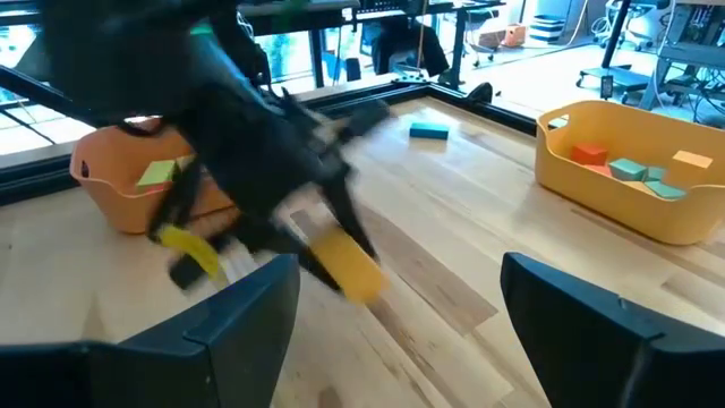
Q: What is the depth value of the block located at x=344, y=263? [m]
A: Close to 0.263 metres.
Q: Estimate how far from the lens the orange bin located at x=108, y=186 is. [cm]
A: It's 34.7 centimetres away.
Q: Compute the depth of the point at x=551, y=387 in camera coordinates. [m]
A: I'd say 0.083 metres.
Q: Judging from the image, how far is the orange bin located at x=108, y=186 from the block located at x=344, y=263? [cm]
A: About 25.2 centimetres, straight-line.
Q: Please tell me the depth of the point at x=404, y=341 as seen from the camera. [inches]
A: 11.1 inches or so.
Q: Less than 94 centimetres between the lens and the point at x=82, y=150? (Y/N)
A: Y.
